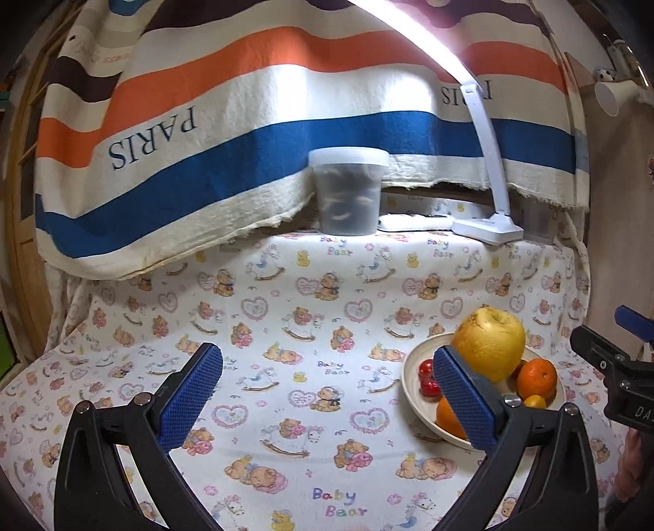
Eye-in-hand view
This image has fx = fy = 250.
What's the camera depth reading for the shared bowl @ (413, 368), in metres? 0.254 m
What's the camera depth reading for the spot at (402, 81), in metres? 0.261 m
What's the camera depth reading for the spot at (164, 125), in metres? 0.216 m
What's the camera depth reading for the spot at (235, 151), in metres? 0.238 m
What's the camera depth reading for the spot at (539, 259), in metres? 0.300 m
